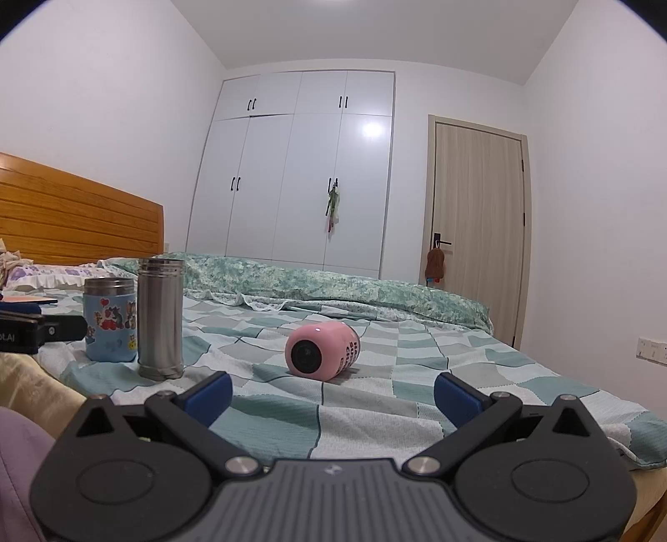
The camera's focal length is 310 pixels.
Tell me how far into the scene the checked bedspread located at column 374, row 417 sits, measured from the camera. Give it in m. Number only.
0.24
Is the folded green duvet located at column 333, row 282 at less than 0.61 m from the camera? Answer yes or no.
No
hey which is further back, the pink cup located at column 323, row 352 or the wooden headboard located at column 75, row 222
wooden headboard
what depth is the steel flask located at column 160, row 318 at
Give it in m. Number only.
0.33
how much further is the point at column 507, row 272 than the point at column 137, row 394 from the cam
Give it in m. Number only.
1.96
Would you say the point at column 403, row 421 sits under 0.1 m away from the camera? Answer yes or no.
No
